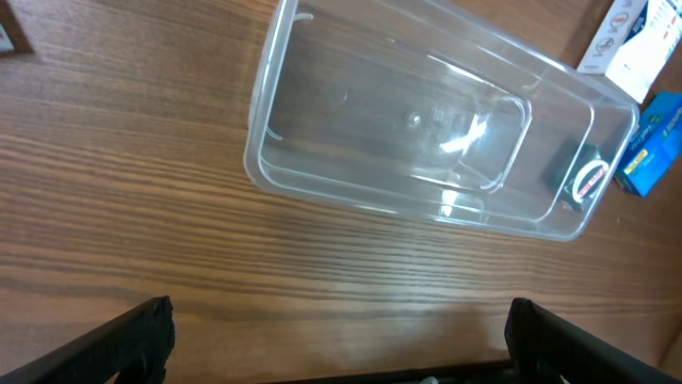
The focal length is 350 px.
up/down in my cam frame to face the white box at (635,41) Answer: up
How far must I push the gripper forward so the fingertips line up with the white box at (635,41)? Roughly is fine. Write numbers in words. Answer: thirty-one centimetres
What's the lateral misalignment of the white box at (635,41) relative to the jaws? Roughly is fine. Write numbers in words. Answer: right twenty-nine centimetres
